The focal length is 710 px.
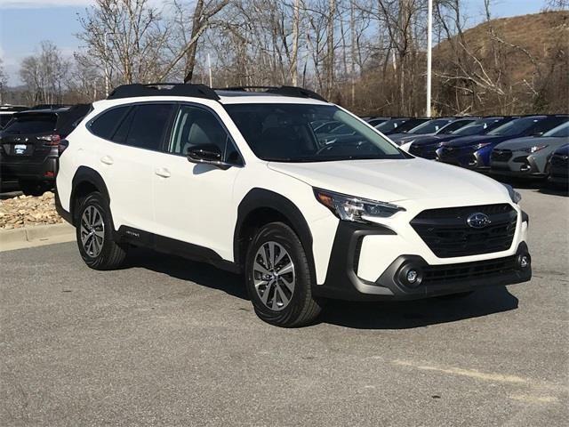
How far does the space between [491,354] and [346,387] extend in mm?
1141

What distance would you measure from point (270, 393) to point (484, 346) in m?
1.65

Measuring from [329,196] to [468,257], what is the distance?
107cm

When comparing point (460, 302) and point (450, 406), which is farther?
point (460, 302)

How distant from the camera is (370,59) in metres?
48.9

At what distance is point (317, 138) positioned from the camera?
20.5 ft

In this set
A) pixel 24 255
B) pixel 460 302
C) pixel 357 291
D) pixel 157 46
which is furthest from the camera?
pixel 157 46

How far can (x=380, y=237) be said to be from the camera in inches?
188

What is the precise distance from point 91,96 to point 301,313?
1555 cm

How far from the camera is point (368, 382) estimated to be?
14.1ft

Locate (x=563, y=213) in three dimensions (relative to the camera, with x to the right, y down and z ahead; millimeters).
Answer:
(4323, -7, 11039)

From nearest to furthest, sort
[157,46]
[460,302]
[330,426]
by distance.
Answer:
[330,426] < [460,302] < [157,46]

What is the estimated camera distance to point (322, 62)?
39062 millimetres

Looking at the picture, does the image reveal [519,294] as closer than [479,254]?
No

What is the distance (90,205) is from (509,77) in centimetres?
3946

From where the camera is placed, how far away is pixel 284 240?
523 centimetres

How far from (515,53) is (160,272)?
47.3m

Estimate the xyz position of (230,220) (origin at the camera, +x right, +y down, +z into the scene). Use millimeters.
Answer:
(-432, 54, 5715)

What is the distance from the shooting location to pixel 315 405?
3.97m

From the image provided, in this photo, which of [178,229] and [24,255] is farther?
[24,255]

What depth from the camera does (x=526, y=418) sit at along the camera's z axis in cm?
377

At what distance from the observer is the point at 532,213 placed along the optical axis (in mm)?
11000

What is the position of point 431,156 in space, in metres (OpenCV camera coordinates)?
(3.51, -1.37, 17.00)
